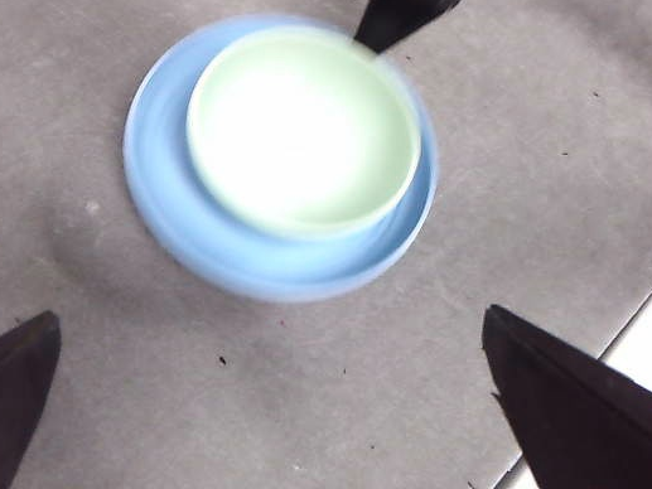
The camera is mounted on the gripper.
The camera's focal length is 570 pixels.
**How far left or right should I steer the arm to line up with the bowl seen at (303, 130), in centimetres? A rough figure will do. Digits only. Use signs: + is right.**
2

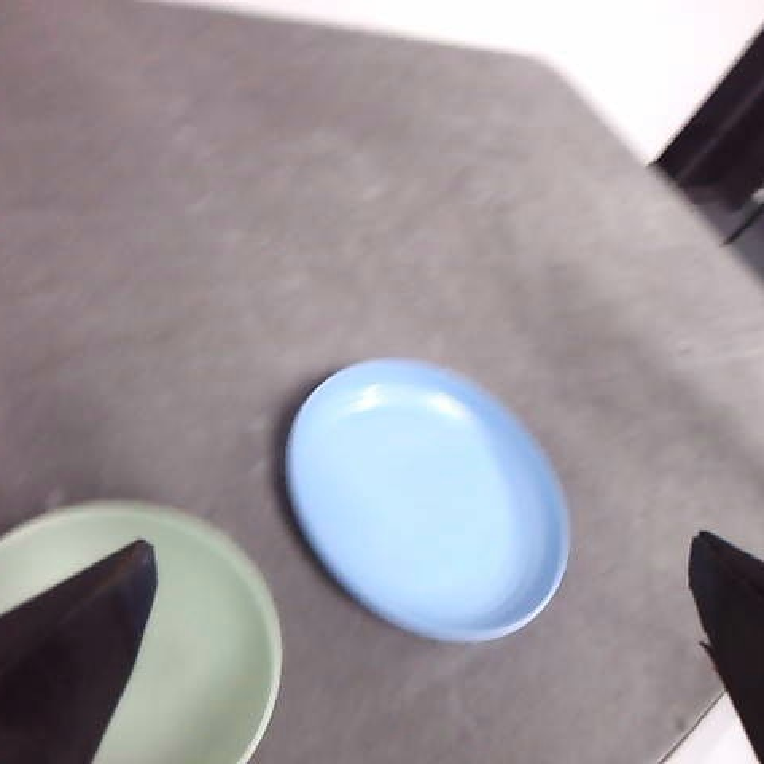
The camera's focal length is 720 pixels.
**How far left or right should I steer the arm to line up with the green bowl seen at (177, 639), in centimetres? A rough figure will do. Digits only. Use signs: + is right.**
-12

